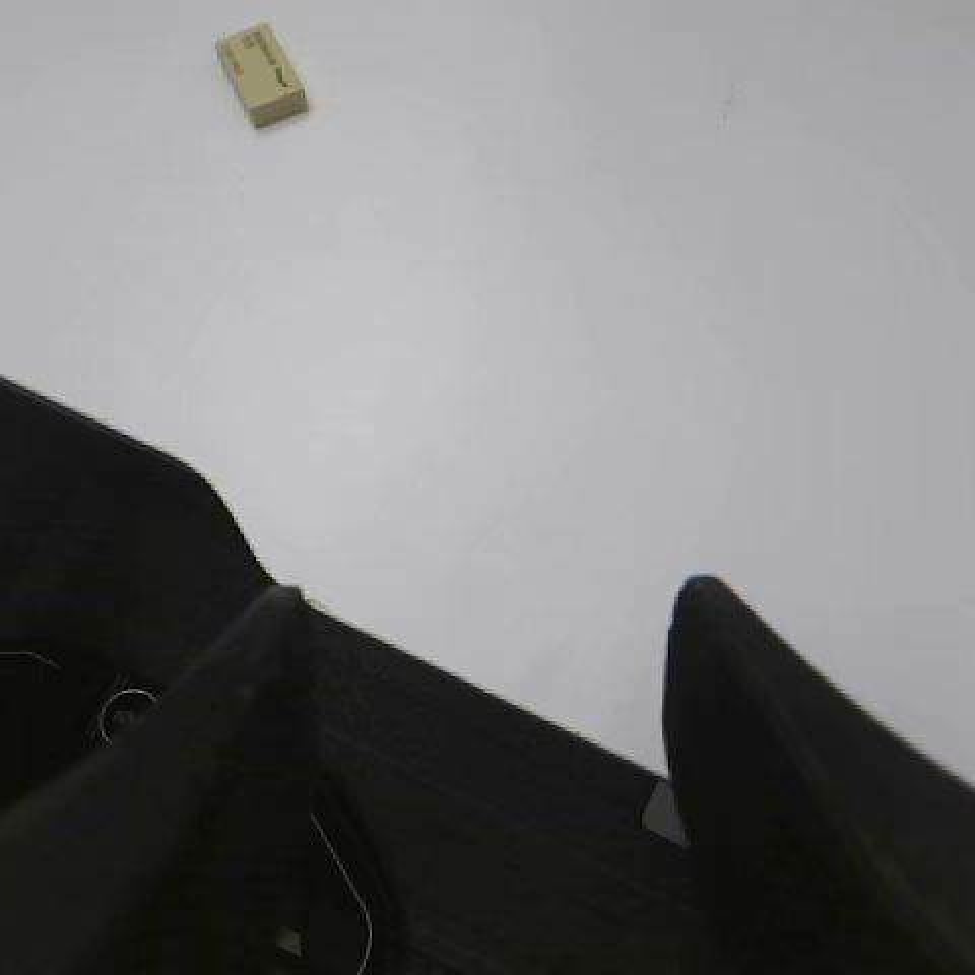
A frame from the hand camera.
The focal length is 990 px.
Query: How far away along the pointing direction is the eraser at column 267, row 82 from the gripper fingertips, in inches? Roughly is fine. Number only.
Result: 11
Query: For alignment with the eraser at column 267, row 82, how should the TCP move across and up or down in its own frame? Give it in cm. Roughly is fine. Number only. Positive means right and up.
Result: -8, 5
